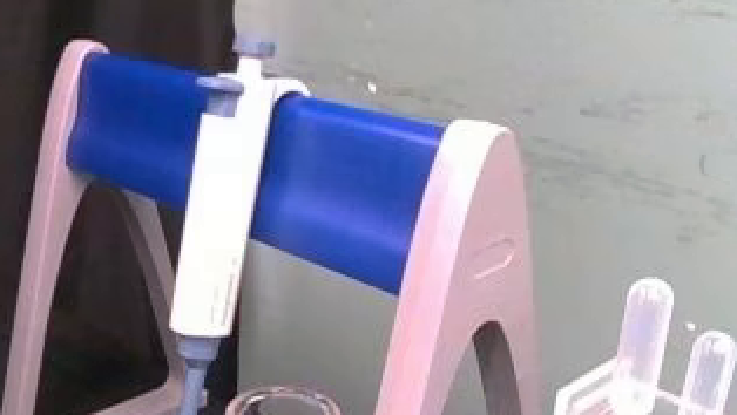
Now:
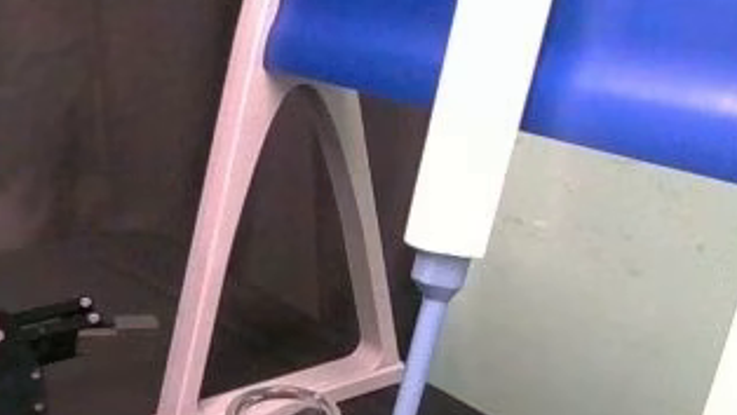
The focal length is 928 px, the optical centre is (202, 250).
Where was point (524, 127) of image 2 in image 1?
[253, 237]
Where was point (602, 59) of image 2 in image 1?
[302, 192]
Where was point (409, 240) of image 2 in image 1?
[172, 326]
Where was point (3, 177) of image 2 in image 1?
out of view
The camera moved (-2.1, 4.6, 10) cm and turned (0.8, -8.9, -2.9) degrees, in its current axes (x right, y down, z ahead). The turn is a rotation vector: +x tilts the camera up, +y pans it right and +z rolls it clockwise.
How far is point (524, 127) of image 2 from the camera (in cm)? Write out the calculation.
Match in image 1: (253, 237)
Lens distortion: small
Without the rotation = (253, 237) rotated by (-0.8, 8.9, 2.9) degrees = (400, 256)
Disparity in y = 256 − 127 = 129 px
Pixels from centre = 256 − 250 = 6 px
Depth = (focal length × move down − pixels from centre × move ahead) ÷ disparity = (928 × 4.6 − 6 × 10) ÷ 129 = (4268.8 − 60) ÷ 129 = 4208.8 ÷ 129 = 32.6 cm
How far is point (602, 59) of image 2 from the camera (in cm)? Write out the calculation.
Match in image 1: (302, 192)
Lens distortion: small
Without the rotation = (302, 192) rotated by (-0.8, 8.9, 2.9) degrees = (454, 212)
Disparity in y = 212 − 59 = 153 px
Pixels from centre = 212 − 250 = -38 px
Depth = (focal length × move down − pixels from centre × move ahead) ÷ disparity = (928 × 4.6 − (-38) × 10) ÷ 153 = (4268.8 − (-380)) ÷ 153 = 4648.8 ÷ 153 = 30.4 cm
